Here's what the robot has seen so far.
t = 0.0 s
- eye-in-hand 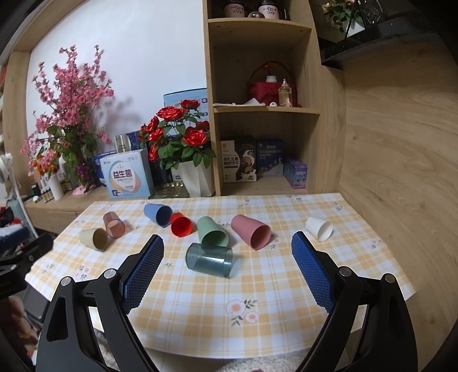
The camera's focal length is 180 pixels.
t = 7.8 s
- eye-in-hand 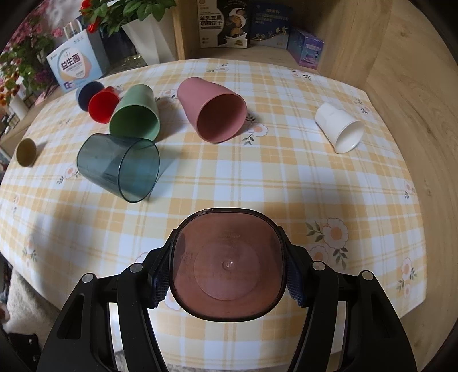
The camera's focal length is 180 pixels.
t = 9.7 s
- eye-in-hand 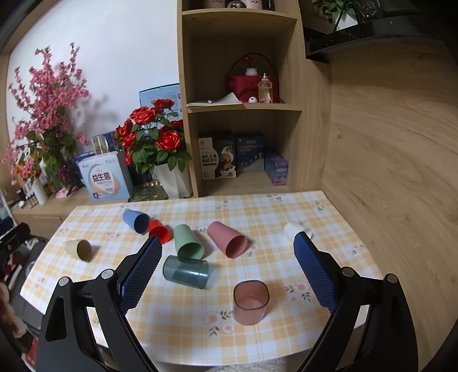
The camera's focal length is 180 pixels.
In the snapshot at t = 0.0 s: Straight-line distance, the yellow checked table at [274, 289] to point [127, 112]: 1181 mm.
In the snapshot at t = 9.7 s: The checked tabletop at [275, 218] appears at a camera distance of 582 mm.
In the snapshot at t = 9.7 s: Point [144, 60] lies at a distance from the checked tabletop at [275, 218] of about 1025 mm.
